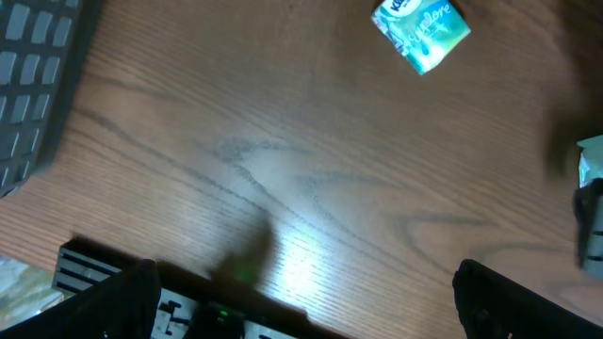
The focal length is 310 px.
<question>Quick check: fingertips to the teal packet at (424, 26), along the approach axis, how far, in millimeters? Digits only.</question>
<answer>226</answer>
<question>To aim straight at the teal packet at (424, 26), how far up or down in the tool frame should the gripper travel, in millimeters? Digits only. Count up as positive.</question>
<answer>68</answer>
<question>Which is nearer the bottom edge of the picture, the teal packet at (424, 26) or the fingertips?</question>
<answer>the fingertips</answer>
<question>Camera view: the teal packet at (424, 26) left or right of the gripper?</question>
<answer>right</answer>
